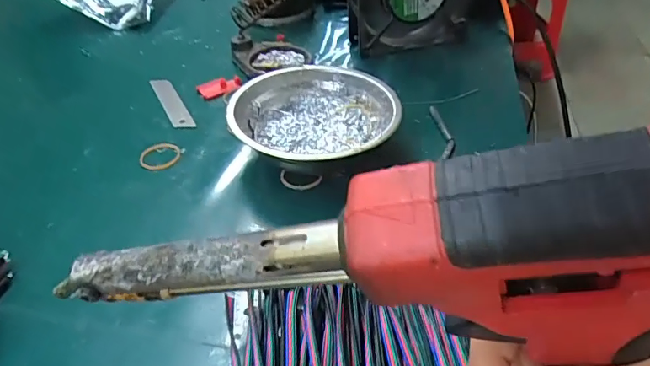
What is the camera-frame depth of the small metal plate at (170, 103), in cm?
45.4
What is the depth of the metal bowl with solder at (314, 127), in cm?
36.6
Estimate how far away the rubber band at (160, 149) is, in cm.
39.0
